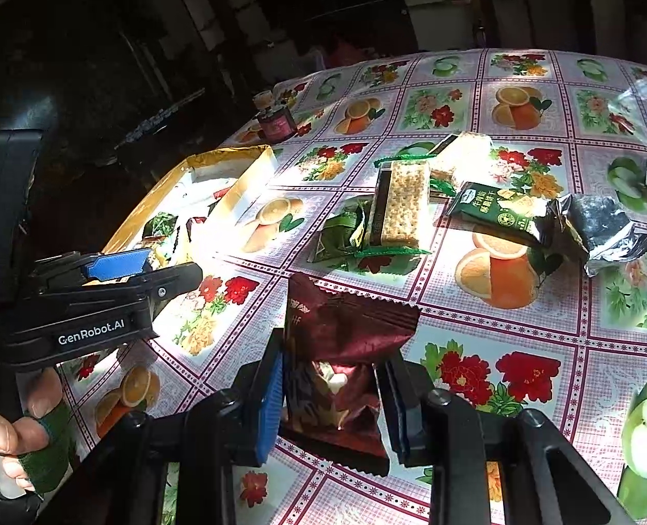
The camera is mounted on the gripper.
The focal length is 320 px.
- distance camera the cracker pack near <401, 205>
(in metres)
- It's about 0.250 metres away.
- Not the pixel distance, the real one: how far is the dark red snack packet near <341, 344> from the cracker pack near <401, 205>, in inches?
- roughly 7.1 inches
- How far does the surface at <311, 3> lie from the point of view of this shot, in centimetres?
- It's roughly 188.4 centimetres from the lens.
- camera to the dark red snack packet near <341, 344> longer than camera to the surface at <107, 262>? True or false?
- false
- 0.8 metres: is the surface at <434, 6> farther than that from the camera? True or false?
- true
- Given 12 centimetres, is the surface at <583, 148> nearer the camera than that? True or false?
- false
